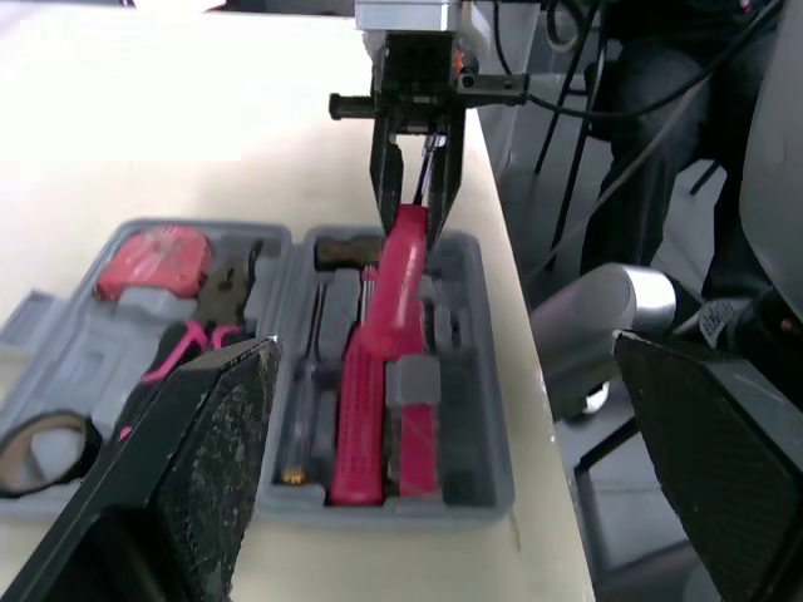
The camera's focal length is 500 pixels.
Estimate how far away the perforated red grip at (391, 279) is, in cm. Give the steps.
Actual size ~ 2.0 cm
Endpoints: (377, 276), (418, 286)
Size in the image = sqrt((418 - 377)**2 + (286 - 276)**2) = 42 px
Depth = focal length * actual size / size in the image = 500 * 2.0 / 42 = 23.8 cm
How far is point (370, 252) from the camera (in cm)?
32.3
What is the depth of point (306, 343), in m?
0.28
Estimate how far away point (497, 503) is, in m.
0.21
